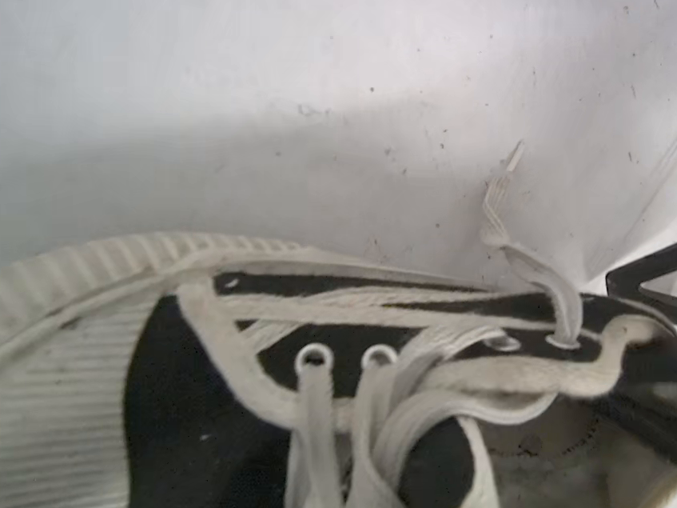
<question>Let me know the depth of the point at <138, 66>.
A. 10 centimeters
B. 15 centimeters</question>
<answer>B</answer>
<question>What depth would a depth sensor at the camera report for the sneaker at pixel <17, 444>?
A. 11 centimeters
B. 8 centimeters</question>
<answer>A</answer>
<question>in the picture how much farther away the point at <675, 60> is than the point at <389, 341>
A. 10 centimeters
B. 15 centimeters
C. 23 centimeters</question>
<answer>B</answer>
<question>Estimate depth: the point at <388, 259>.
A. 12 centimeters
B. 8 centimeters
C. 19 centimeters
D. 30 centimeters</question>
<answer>C</answer>
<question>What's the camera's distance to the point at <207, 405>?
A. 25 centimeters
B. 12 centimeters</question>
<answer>B</answer>
